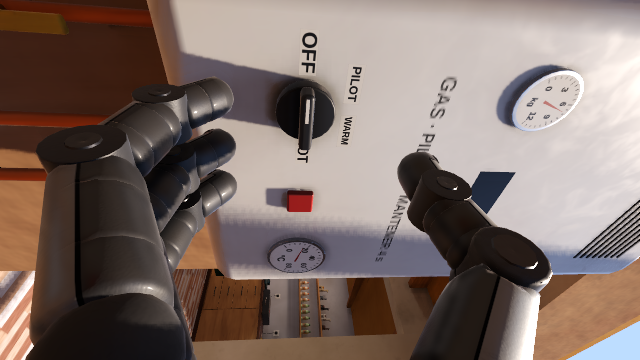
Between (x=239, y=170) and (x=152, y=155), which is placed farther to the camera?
(x=239, y=170)

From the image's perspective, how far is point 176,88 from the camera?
0.100m

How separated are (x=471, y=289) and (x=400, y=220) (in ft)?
0.765

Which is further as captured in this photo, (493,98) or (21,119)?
(21,119)

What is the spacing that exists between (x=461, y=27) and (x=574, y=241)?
32.7 cm

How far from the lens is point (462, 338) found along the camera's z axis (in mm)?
64

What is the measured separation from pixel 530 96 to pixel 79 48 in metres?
0.482

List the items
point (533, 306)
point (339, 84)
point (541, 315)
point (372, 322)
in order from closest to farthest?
1. point (533, 306)
2. point (339, 84)
3. point (541, 315)
4. point (372, 322)

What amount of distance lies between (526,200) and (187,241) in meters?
0.319

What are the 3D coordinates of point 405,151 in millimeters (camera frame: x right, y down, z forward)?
(72, -24, 244)

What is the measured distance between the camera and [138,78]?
0.386m

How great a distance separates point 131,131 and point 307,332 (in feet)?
15.461

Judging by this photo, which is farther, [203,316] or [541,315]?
[203,316]

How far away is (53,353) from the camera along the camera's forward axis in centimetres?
3.5

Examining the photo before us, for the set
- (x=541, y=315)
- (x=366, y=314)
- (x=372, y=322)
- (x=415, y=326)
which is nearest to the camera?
(x=541, y=315)

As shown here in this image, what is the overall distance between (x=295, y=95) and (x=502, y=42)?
5.49 inches

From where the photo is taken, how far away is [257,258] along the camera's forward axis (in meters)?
0.332

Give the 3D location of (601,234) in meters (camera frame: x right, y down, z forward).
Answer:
(0.333, 0.065, 0.344)

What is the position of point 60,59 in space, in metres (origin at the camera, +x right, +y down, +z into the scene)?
(-0.324, -0.151, 0.364)

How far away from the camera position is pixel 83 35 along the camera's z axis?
34.8 centimetres

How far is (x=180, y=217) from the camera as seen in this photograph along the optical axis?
116mm

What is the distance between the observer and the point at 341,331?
14.451ft

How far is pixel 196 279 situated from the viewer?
12.737 feet
